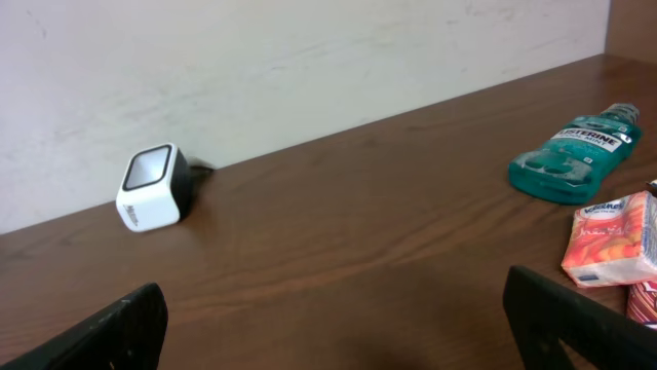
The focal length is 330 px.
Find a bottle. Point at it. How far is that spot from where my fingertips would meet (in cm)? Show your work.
Where the fingertips would meet: pixel (324, 306), depth ~ 9.5 cm
Bottle: pixel (575, 154), depth ~ 32.3 cm
Ahead = object depth - fingertip depth = 32.3 - 9.5 = 22.8 cm
Right of the fingertips ~ 24.5 cm
Down from the fingertips ~ -6.3 cm
Total distance = sqrt(ahead**2 + right**2 + down**2) = sqrt(22.8**2 + 24.5**2 + (-6.3)**2) = 34.1 cm
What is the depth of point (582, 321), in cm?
6.5
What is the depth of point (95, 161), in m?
0.588
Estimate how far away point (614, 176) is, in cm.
33.5
